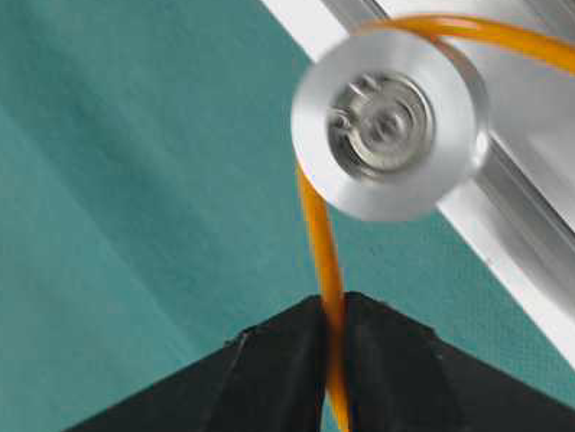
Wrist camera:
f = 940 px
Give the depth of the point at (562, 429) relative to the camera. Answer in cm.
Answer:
The point at (562, 429) has a depth from the camera of 8.4 cm.
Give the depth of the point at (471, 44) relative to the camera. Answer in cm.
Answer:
Measured from the camera, the point at (471, 44) is 19.0 cm away.
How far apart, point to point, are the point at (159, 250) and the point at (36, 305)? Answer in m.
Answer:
The real-world distance between the point at (159, 250) and the point at (36, 305) is approximately 0.049 m.
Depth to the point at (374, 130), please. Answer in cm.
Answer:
The point at (374, 130) lies at roughly 16.2 cm from the camera.
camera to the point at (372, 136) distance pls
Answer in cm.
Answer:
In camera coordinates, the point at (372, 136) has a depth of 16.2 cm.
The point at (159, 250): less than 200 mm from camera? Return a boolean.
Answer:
False
